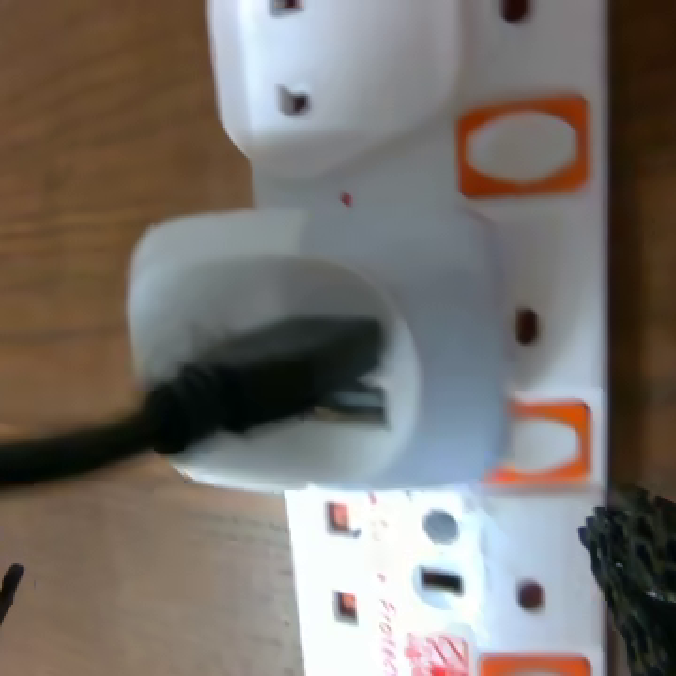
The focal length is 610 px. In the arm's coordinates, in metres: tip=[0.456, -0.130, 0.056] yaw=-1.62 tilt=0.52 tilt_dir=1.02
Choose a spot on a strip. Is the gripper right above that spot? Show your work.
Strip: pixel (303, 564)
Spot straight below the gripper: (390, 429)
Offset right in the image ≈ -0.015 m
Offset up in the image ≈ -0.030 m
Image right, in the arm's axes = (cos(yaw), sin(yaw)) = (cos(-1.62), sin(-1.62)) = (-0.049, -0.999)
Image up, in the arm's axes = (-sin(yaw), cos(yaw)) = (0.999, -0.049)
Move = offset right · image right + offset up · image up = -0.015 · (-0.049, -0.999) + (-0.030) · (0.999, -0.049) = (-0.029, 0.016) m
Goal = tip + move = (0.456, -0.130) + (-0.029, 0.016) = (0.427, -0.114) m
Length of the move = √((-0.029)² + 0.016²) = 0.033 m
Lined up (within 0.02 m)? 0.033 ≥ 0.02, so no
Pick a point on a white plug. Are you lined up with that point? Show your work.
White plug: pixel (445, 338)
Spot straight below the gripper: (390, 429)
Offset right in the image ≈ 0.023 m
Offset up in the image ≈ 0.035 m
Image right, in the arm's axes = (cos(yaw), sin(yaw)) = (cos(-1.62), sin(-1.62)) = (-0.049, -0.999)
Image up, in the arm's axes = (-sin(yaw), cos(yaw)) = (0.999, -0.049)
Move = offset right · image right + offset up · image up = 0.023 · (-0.049, -0.999) + 0.035 · (0.999, -0.049) = (0.034, -0.025) m
Goal = tip + move = (0.456, -0.130) + (0.034, -0.025) = (0.490, -0.155) m
Length of the move = √(0.034² + (-0.025)²) = 0.042 m
Lined up (within 0.02 m)? 0.042 ≥ 0.02, so no
